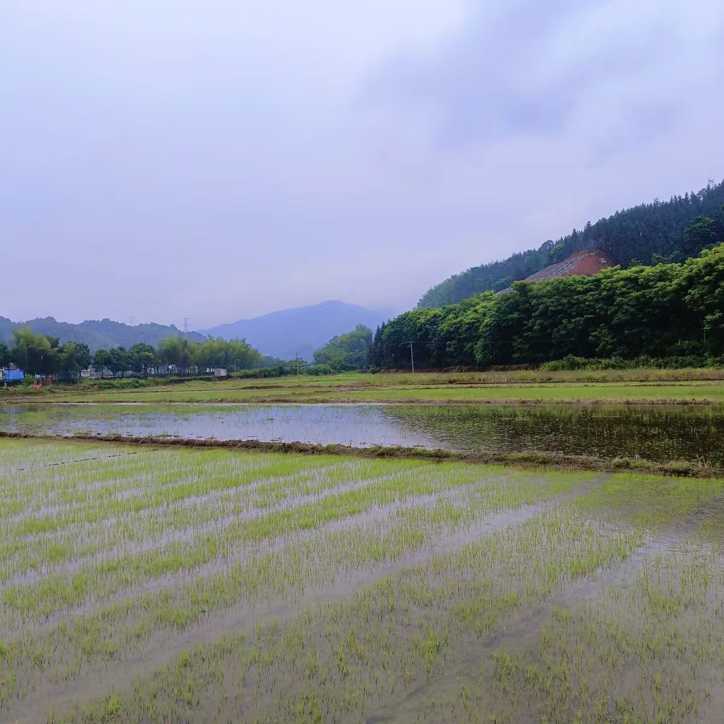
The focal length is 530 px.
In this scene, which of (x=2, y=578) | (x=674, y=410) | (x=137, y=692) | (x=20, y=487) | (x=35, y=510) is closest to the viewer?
(x=137, y=692)

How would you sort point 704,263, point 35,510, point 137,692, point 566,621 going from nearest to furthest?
point 137,692
point 566,621
point 35,510
point 704,263

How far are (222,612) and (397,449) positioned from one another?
304 inches

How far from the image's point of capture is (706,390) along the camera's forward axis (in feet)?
64.4

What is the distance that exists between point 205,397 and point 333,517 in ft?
102

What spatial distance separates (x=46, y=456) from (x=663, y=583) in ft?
46.0

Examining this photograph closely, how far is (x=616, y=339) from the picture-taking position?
40.1 meters

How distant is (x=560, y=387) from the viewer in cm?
2594

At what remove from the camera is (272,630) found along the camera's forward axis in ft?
12.8

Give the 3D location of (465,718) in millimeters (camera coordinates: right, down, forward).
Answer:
(559, 1928, 2885)

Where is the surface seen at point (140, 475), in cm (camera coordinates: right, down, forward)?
(-436, 223, 1054)

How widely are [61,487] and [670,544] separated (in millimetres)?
9481

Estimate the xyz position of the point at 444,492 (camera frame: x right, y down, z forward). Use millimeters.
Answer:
(1258, 1986, 8156)

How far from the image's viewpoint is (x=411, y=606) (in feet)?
13.9

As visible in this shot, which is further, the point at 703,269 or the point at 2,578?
the point at 703,269

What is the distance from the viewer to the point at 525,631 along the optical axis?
376cm

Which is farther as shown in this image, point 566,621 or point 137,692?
point 566,621

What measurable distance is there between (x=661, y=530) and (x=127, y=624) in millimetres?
5388

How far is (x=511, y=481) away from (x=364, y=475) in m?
2.59

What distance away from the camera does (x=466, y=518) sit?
664 centimetres

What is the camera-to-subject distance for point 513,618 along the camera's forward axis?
3967mm

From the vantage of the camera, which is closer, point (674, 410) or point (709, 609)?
point (709, 609)

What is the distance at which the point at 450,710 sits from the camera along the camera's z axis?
295cm
